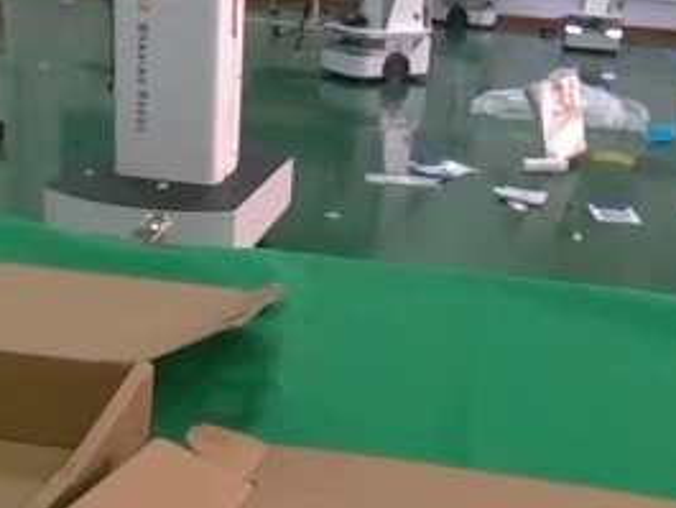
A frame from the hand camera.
Question: Check: point (631, 49) nearer than 4 m to camera? (Y/N)
Answer: N

Question: Work out how far point (139, 386) is from the camera's viewpoint. Give it in metres. Reply in plain English.
Answer: I'd estimate 0.46 m.

Question: What is the distance between the camera and point (85, 77)? Give it in metres. Reply in plain English.
Answer: About 5.41 m.

Question: Please determine whether point (457, 297) is closer to the camera than point (159, 88). (Y/N)
Answer: Y

Question: If I drew a straight line from point (1, 31) to point (85, 77), how long would it be? Give it in metres. Reply in plain English.
Answer: Straight line: 1.28 m.

Question: What's the camera's distance to point (368, 44)? Give it in metres. Reply in plain English.
Answer: 5.74 m or so.

Question: I'd like the distance from the camera to point (1, 31). Give it in metres. Reply in plain English.
Answer: It's 6.33 m away.

